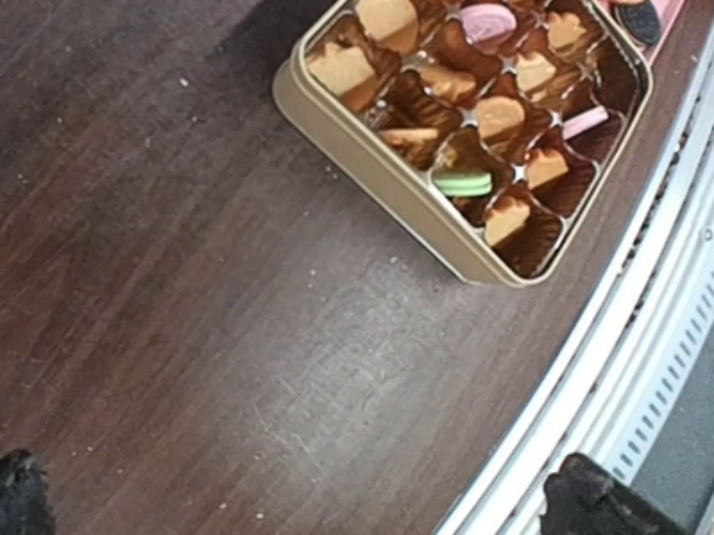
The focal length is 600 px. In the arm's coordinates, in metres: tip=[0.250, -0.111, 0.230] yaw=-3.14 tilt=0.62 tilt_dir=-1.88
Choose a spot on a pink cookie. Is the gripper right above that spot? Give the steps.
Pink cookie: at (487, 22)
Spot straight below the gripper: (204, 350)
Error right in the image ≈ 0.153 m
Error up in the image ≈ 0.185 m
Image right, in the arm's axes = (cos(yaw), sin(yaw)) = (cos(-3.14), sin(-3.14)) = (-1.000, -0.002)
Image up, in the arm's axes = (-sin(yaw), cos(yaw)) = (0.002, -1.000)
Move = error right × image right + error up × image up = 0.153 × (-1.000, -0.002) + 0.185 × (0.002, -1.000) = (-0.153, -0.185) m
Target = tip + move = (0.250, -0.111) + (-0.153, -0.185) = (0.097, -0.296) m
Distance to move = √((-0.153)² + (-0.185)²) = 0.240 m
Lined up (within 0.02 m)? 0.240 ≥ 0.02, so no
